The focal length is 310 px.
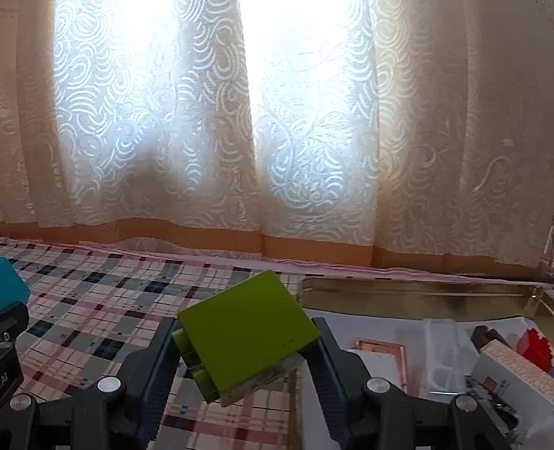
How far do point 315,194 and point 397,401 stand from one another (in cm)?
30.5

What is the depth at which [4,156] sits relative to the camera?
353 mm

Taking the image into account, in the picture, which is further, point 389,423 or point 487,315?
point 487,315

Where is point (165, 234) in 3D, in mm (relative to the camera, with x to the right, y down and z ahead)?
(-155, 12, 416)

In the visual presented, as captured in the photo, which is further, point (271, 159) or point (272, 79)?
point (271, 159)

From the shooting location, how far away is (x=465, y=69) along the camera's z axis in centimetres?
28.7

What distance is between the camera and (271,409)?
185 mm

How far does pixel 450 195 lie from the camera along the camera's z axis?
351 mm

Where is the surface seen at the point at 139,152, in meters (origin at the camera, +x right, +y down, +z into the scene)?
(-0.187, -0.103, 0.392)

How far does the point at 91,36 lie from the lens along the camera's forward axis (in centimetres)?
29.4

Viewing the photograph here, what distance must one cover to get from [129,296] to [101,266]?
0.091 metres

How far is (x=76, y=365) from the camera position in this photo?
193 mm

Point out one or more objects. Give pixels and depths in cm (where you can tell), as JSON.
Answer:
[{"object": "patterned white box", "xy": [516, 378]}, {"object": "lime green block", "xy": [245, 336], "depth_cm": 9.3}, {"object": "gold tin tray", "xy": [414, 288], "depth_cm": 26.5}, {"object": "clear plastic box", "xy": [443, 353]}, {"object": "pink-edged card", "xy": [381, 351]}, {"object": "red brick", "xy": [533, 343]}]

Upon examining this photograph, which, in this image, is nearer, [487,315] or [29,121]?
[487,315]

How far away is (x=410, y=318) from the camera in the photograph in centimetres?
27.5

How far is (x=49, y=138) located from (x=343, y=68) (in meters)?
0.384

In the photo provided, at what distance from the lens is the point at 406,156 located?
1.140 ft

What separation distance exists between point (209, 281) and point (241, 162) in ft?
0.459
